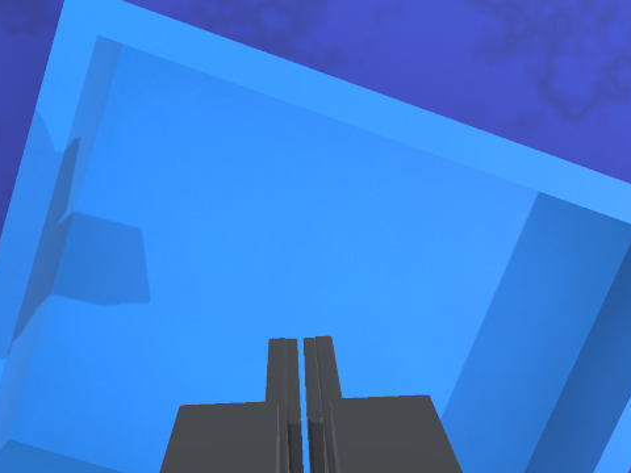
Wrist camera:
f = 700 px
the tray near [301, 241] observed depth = 6.6 inches
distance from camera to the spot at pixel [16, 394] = 6.5 inches
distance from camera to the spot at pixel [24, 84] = 6.2 inches
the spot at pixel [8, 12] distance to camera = 6.0 inches
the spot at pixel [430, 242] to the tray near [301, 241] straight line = 1.2 inches
